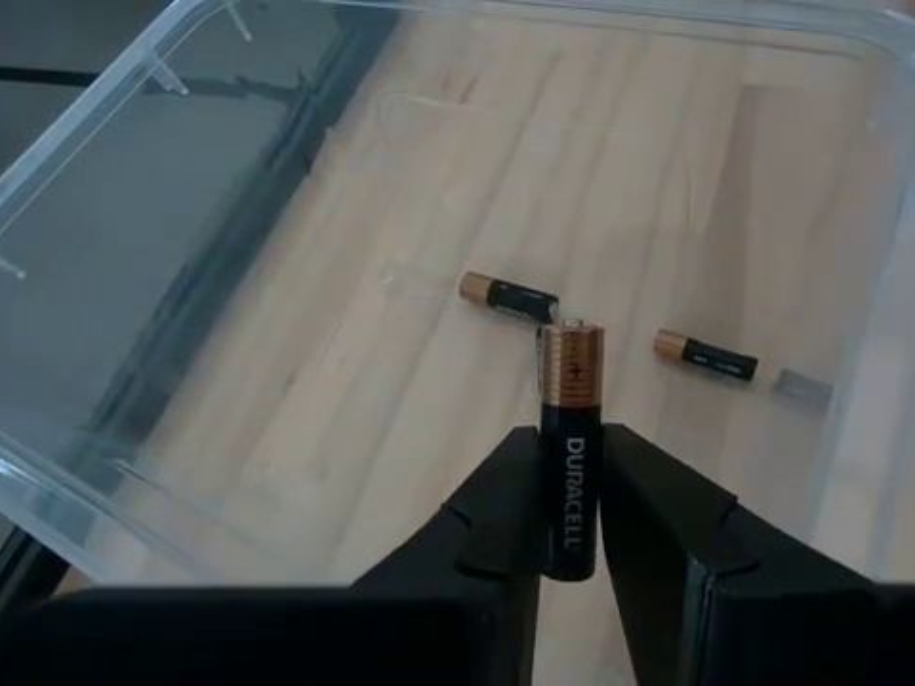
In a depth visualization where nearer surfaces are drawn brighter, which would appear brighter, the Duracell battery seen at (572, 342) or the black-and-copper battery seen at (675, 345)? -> the Duracell battery
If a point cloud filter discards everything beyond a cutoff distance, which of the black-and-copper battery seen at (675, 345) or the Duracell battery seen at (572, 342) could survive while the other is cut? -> the Duracell battery
